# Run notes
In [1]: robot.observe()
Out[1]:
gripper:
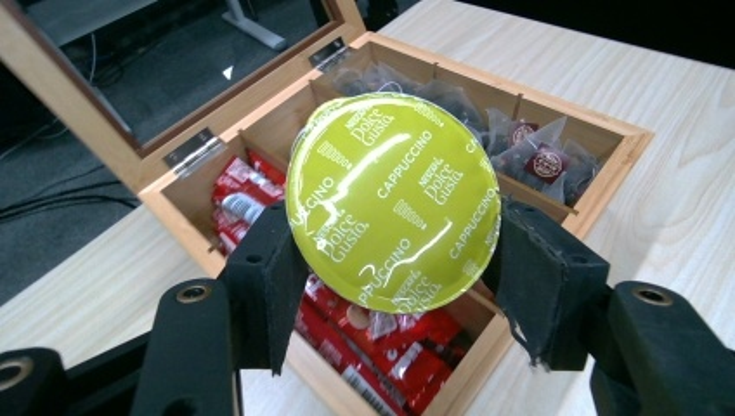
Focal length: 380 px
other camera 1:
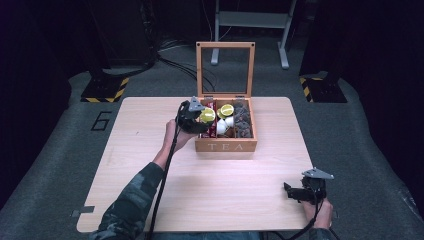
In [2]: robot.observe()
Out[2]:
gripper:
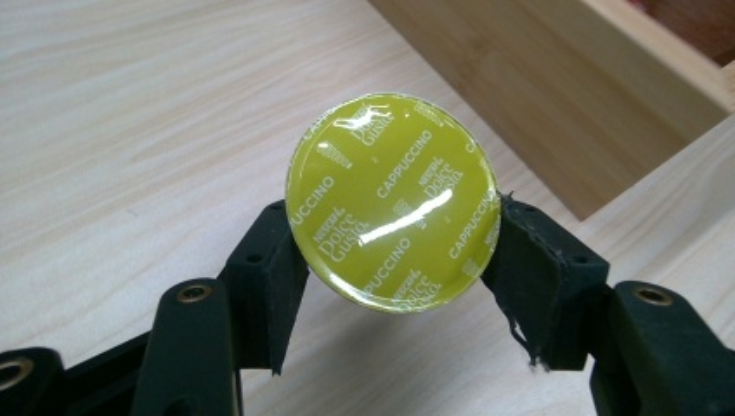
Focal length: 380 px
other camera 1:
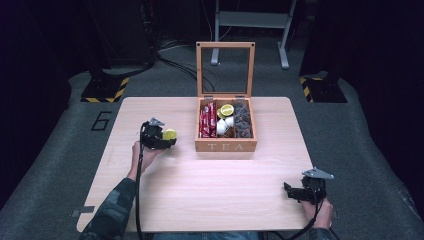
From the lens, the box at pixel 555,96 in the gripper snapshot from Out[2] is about 15.1 centimeters away.
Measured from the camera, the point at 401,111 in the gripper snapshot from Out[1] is 8.8 centimeters away.
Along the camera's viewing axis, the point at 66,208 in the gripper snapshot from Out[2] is 15.8 centimeters out.
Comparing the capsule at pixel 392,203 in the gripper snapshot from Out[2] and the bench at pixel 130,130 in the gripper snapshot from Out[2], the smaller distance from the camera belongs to the capsule.
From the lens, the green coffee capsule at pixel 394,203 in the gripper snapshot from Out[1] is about 8.3 centimeters away.
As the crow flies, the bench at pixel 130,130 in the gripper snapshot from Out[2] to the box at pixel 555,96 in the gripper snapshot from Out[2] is 19.1 centimeters.
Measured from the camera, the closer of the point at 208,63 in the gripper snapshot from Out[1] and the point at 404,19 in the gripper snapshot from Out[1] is the point at 404,19 in the gripper snapshot from Out[1].
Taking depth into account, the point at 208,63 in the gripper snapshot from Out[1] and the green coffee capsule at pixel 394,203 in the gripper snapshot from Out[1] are 187.1 centimeters apart.
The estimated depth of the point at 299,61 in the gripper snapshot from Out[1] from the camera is 29.8 centimeters.
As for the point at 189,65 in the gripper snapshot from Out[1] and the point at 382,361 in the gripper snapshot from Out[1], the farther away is the point at 189,65 in the gripper snapshot from Out[1].
